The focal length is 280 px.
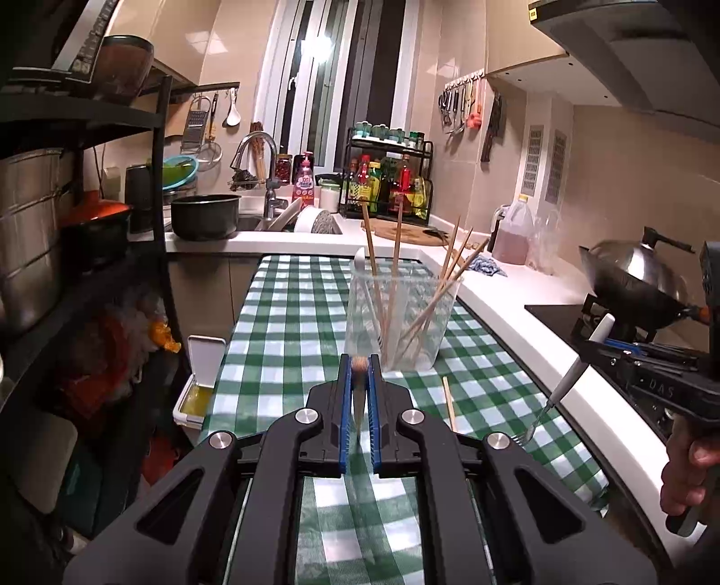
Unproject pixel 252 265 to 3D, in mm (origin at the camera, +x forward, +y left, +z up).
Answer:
(781, 324, 80)

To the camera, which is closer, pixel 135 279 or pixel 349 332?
pixel 349 332

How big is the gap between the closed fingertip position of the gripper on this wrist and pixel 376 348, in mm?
249

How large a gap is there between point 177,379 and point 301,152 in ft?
3.838

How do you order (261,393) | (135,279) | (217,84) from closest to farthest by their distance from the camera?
1. (261,393)
2. (135,279)
3. (217,84)

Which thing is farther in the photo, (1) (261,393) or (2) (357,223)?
(2) (357,223)

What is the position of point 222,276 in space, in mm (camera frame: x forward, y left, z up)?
(777, 425, 48)

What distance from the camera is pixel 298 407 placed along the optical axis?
31.3 centimetres

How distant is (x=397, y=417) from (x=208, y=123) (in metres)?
1.440

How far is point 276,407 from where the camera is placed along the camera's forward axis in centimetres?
30.8

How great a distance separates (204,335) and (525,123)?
1478mm

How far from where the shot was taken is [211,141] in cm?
103.5

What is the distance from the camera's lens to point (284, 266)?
72.3cm

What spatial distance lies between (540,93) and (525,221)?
1.828 feet

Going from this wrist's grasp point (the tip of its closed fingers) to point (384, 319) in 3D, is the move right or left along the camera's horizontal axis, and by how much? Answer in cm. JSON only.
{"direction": "right", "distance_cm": 3.1}

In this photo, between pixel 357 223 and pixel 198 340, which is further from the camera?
pixel 357 223

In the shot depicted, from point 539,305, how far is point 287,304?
563mm

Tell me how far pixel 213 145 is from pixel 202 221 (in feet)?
2.342

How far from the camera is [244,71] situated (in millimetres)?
916

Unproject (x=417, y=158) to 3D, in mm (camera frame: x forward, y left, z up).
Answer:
(1255, -284, 672)

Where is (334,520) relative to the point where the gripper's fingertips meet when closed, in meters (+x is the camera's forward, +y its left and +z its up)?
(0.058, 0.024, -0.173)

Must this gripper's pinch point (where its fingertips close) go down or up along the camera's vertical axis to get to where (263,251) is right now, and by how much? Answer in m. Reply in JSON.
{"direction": "up", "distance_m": 0.153}

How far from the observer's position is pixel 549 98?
0.662 metres

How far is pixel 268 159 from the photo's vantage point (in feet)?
3.868

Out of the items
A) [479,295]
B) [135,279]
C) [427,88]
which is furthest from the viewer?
[427,88]

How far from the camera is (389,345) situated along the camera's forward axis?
1.236ft

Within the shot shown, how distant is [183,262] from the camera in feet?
2.378
